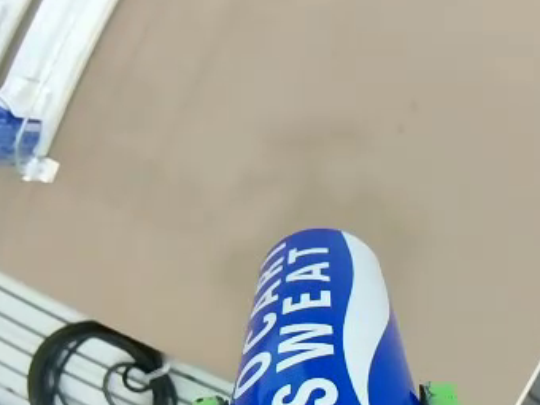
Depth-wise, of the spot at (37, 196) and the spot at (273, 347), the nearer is the spot at (273, 347).
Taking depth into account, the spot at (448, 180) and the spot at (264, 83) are 17.5cm apart.
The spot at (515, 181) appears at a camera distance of 47.5cm.
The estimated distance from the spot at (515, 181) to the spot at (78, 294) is 39.6cm.
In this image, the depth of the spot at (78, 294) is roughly 49.0cm.
